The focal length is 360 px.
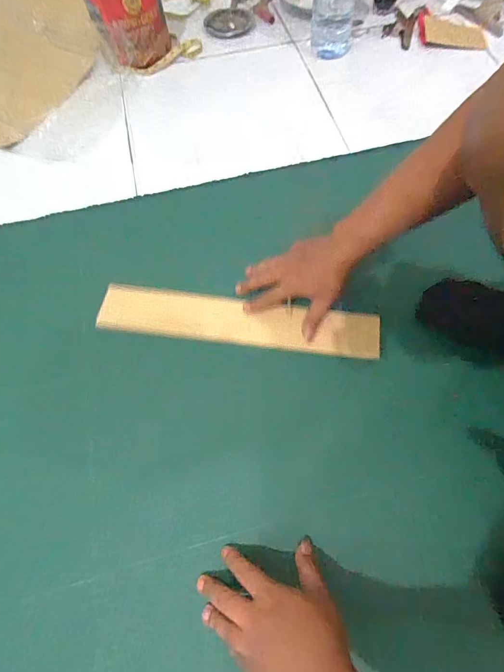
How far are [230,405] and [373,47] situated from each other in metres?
0.837

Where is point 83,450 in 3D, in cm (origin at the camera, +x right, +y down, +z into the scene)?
(-27.2, 18.4, 61.9)

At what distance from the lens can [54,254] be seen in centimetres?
63.4

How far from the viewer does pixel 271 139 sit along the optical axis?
990 millimetres

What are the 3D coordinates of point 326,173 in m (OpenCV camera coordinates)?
(0.139, -0.301, 0.648)

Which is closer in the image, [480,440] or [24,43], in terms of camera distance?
[480,440]

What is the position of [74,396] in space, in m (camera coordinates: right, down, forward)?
(-0.298, 0.100, 0.637)

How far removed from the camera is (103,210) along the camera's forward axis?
0.627 meters

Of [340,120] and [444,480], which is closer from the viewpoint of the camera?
[444,480]

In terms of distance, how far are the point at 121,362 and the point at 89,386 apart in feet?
0.217

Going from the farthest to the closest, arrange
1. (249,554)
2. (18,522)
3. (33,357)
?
(33,357)
(18,522)
(249,554)

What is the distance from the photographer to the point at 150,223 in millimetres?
661

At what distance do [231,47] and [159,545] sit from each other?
99.7cm

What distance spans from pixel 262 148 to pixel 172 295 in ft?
2.229

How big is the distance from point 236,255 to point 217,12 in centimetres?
60.8

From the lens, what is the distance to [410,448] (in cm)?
48.8

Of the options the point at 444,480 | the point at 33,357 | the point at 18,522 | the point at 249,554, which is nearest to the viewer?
the point at 249,554

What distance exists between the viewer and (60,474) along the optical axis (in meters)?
0.598

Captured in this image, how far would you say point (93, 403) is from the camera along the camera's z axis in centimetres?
64.6

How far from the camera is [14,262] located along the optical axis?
61.4 centimetres

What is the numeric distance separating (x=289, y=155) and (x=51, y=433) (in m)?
0.913

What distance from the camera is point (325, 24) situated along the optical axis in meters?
0.724

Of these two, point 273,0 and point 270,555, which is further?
point 273,0
